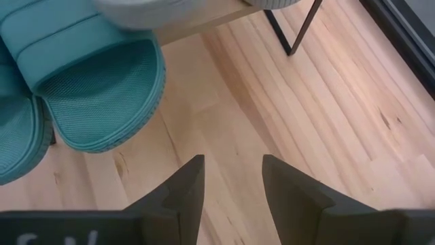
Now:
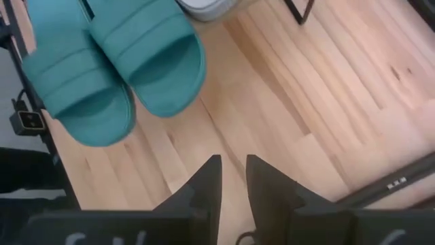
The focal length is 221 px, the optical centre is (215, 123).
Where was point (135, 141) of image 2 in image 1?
[69, 169]
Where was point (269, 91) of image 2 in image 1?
[247, 123]
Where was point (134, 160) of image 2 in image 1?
[62, 191]
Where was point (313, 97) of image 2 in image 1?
[297, 136]
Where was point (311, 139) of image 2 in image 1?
hidden
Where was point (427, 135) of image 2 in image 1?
[419, 194]
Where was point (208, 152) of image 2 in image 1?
hidden
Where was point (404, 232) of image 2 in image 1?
on the gripper
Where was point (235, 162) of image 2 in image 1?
hidden
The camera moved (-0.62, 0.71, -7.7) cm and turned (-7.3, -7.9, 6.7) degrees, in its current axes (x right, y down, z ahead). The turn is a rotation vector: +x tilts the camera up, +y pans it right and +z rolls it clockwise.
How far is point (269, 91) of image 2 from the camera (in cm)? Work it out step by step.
Match in image 1: (247, 123)
Lens distortion: small
Corrected for the turn = (247, 123) rotated by (7.3, 7.9, -6.7) degrees = (277, 89)
Shift in x = 277 - 269 = 8 px, too small to triangulate
Depth by eye ≈ 39.9 cm
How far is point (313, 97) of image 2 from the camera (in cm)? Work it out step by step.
Match in image 1: (297, 136)
Lens distortion: small
Corrected for the turn = (297, 136) rotated by (7.3, 7.9, -6.7) degrees = (333, 96)
Shift in x = 333 - 313 = 20 px
Pixels from centre = 333 - 215 = 118 px
Depth = (focal length * move right - pixels from centre * move ahead) / shift = (221 * (-0.62) - 118 * (-7.7)) / 20 = (-137.02 - (-908.6)) / 20 = 771.58 / 20 = 38.6 cm
